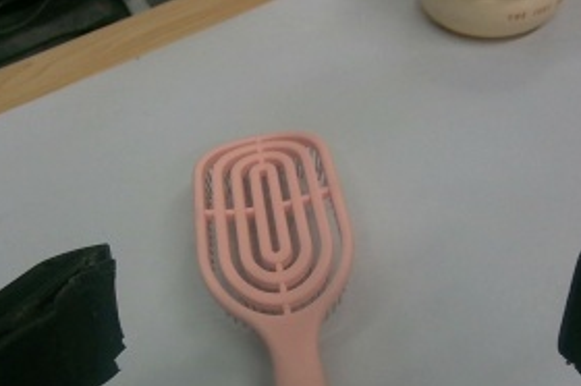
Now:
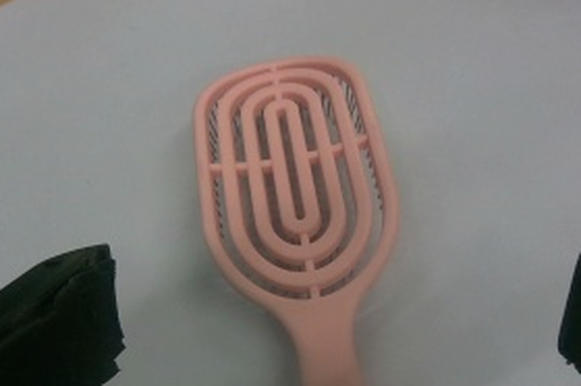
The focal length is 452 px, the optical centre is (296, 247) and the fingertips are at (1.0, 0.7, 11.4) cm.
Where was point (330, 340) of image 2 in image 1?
[299, 348]
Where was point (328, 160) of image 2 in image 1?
[299, 207]
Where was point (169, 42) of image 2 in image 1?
[175, 125]
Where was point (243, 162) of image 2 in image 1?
[232, 209]
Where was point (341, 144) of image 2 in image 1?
[309, 195]
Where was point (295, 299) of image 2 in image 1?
[271, 315]
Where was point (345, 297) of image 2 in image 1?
[312, 313]
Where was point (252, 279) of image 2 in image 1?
[236, 299]
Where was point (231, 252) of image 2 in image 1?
[220, 277]
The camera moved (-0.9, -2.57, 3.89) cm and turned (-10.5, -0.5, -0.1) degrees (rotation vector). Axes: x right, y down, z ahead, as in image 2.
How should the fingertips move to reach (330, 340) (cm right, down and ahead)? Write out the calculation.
Match in image 1: (299, 348)
Lens distortion: small
With the camera's turn undone = (299, 348) rotated by (10.5, 0.5, 0.1) degrees = (303, 264)
Shift in y = 264 - 340 = -76 px
Pixels from centre = 264 - 247 = 17 px
Depth = (focal length * move down - pixels from centre * move ahead) / shift = (452 * (-2.57) - 17 * 3.89) / (-76) = (-1161.64 - 66.13) / (-76) = -1227.77 / (-76) = 16.2 cm
Right of the camera = (x - centre x) * depth / focal length = (330 - 296) * 16.2 / 452 = 1.2 cm
Down from the camera = (y - centre y) * depth / focal length = (340 - 247) * 16.2 / 452 = 3.3 cm
From the fingertips = (right, down, depth) - fingertips = (1.2, 3.3, 16.2) - (1.0, 0.7, 11.4) = (0.2, 2.6, 4.8) cm
Would closing now pinch that exact spot? no
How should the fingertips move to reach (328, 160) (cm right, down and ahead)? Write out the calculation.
Match in image 1: (299, 207)
Lens distortion: small
With the camera's turn undone = (299, 207) rotated by (10.5, 0.5, 0.1) degrees = (303, 121)
Shift in y = 121 - 160 = -39 px
Pixels from centre = 121 - 247 = -126 px
Depth = (focal length * move down - pixels from centre * move ahead) / shift = (452 * (-2.57) - (-126) * 3.89) / (-39) = (-1161.64 - (-490.14)) / (-39) = -671.5 / (-39) = 17.2 cm
Right of the camera = (x - centre x) * depth / focal length = (328 - 296) * 17.2 / 452 = 1.2 cm
Down from the camera = (y - centre y) * depth / focal length = (160 - 247) * 17.2 / 452 = -3.3 cm
From the fingertips = (right, down, depth) - fingertips = (1.2, -3.3, 17.2) - (1.0, 0.7, 11.4) = (0.2, -4.0, 5.8) cm
Would closing now pinch that exact spot? no
